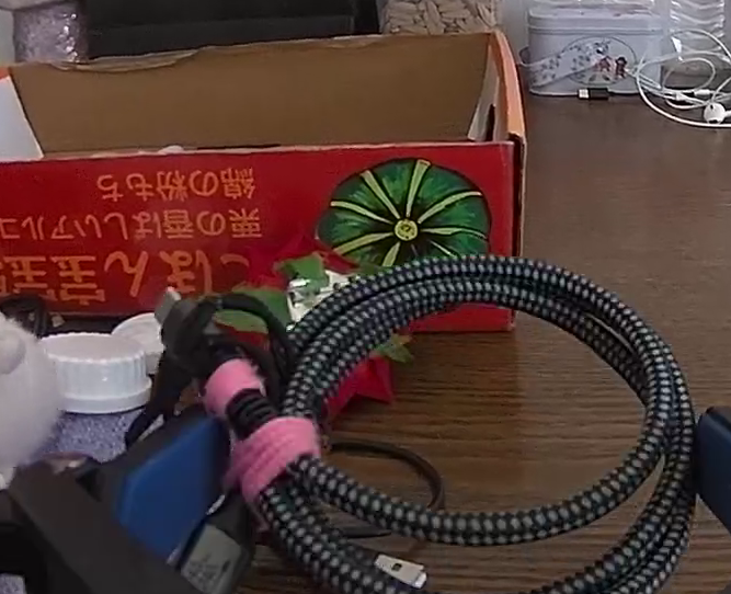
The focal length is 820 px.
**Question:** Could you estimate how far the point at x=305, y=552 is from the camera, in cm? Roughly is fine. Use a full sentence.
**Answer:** The range from the camera to the point at x=305, y=552 is 12 centimetres.

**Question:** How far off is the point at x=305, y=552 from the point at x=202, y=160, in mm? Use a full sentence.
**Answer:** Between the point at x=202, y=160 and the point at x=305, y=552, the distance is 174 millimetres.

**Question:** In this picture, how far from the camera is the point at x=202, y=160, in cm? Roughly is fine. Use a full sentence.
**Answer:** The depth of the point at x=202, y=160 is 27 centimetres.

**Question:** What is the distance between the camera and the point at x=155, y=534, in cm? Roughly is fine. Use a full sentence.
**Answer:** The point at x=155, y=534 is at a depth of 11 centimetres.

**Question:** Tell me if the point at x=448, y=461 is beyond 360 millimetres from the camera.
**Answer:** no

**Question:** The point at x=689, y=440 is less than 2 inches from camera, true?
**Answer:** no

